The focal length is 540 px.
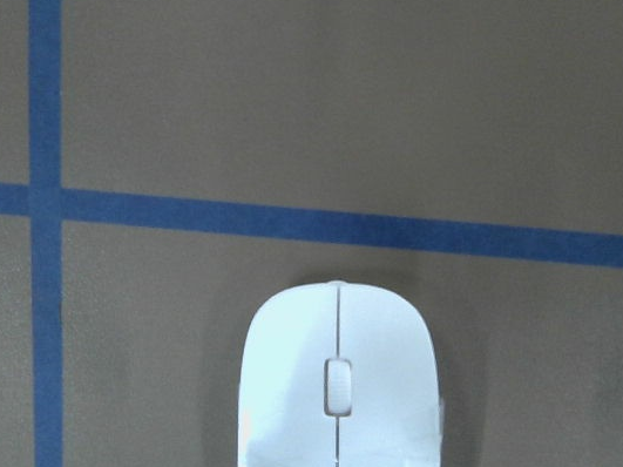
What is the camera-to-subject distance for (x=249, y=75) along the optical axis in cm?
16.0

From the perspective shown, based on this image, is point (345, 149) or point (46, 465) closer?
point (345, 149)

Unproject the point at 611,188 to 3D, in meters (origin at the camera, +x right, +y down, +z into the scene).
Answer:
(0.089, -0.013, 0.159)

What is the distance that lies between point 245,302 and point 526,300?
0.284 ft

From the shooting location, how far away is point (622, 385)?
6.67 inches

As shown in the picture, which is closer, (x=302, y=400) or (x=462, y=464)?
(x=302, y=400)

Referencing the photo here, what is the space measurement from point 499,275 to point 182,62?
11.4 centimetres

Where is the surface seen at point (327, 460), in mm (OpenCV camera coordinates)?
(5, 63, 150)

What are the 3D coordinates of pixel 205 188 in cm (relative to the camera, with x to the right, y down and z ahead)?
(-3.2, -1.4, 16.6)

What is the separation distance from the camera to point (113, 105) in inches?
6.46

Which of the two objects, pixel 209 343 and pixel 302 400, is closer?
pixel 302 400

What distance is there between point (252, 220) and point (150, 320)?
0.154 feet

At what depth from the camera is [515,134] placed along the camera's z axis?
0.158m

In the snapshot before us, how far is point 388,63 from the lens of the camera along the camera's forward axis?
157 mm

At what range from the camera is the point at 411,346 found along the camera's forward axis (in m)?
0.149

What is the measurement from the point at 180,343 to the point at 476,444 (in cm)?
10.1

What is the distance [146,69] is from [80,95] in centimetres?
2.2

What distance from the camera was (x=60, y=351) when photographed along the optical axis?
17.8 cm

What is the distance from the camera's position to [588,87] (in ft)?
0.506

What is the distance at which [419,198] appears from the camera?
0.163 metres

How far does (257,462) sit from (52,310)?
8.1 cm
